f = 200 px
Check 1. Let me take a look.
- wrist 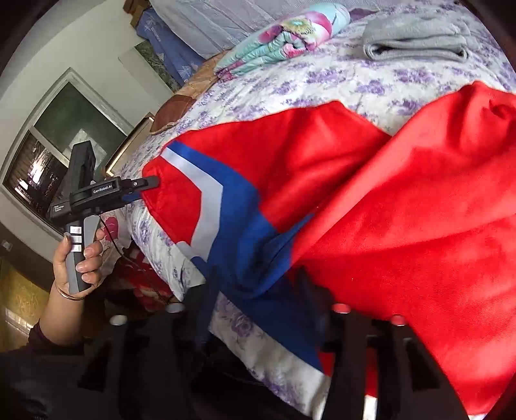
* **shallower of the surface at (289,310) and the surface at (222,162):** the surface at (289,310)
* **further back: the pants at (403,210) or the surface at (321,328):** the pants at (403,210)
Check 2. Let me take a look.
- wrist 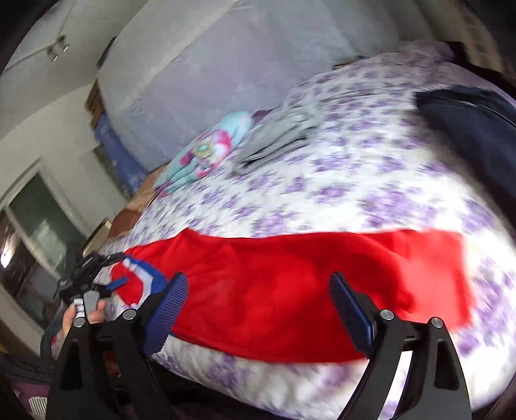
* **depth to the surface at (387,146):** 267 mm
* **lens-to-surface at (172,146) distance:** 1129 mm
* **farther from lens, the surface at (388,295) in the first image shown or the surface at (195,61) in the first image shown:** the surface at (195,61) in the first image shown
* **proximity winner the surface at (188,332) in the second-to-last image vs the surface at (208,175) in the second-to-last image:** the surface at (188,332) in the second-to-last image
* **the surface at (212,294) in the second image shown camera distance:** 227 mm
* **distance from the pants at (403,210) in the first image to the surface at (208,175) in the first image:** 196 mm
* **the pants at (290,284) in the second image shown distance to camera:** 177 mm
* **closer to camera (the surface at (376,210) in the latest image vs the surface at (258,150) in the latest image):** the surface at (376,210) in the latest image
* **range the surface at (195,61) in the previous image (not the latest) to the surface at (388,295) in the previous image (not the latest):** 1551 mm
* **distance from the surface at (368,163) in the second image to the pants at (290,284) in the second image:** 222 mm
